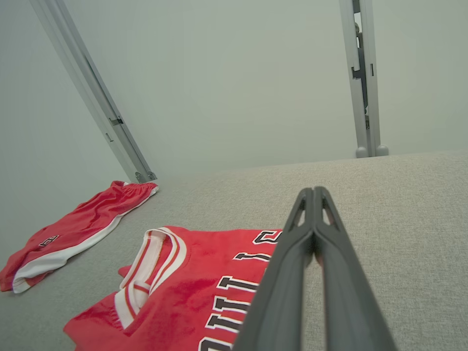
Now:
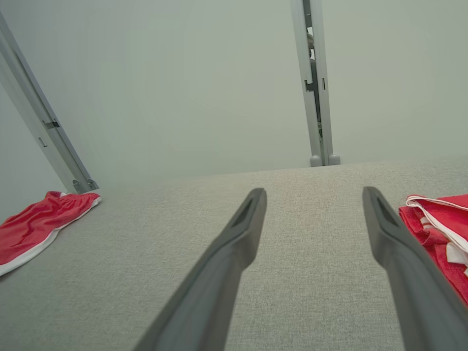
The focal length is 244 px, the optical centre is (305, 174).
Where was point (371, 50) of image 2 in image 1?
[427, 29]
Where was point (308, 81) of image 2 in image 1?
[355, 68]
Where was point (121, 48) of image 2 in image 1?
[174, 47]
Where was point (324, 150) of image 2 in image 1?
[370, 141]
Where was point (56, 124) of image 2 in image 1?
[121, 121]
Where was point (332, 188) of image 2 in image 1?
[387, 180]
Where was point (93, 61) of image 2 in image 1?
[150, 61]
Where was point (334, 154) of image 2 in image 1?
[382, 145]
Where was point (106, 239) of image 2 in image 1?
[162, 225]
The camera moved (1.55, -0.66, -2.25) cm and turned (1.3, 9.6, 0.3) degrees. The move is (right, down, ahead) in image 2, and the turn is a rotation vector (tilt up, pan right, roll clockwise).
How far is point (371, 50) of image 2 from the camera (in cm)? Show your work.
Match in image 1: (427, 29)
Lens distortion: small
Corrected for the turn = (427, 29) rotated by (-1.3, -9.6, -0.3) degrees = (378, 45)
Disparity in x = 378 - 371 = 7 px, too small to triangulate
Estimated depth ~ 72.0 cm
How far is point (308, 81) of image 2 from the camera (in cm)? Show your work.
Match in image 1: (355, 68)
Lens distortion: small
Corrected for the turn = (355, 68) rotated by (-1.3, -9.6, -0.3) degrees = (313, 76)
Disparity in x = 313 - 308 = 5 px, too small to triangulate
Estimated depth ~ 78.6 cm
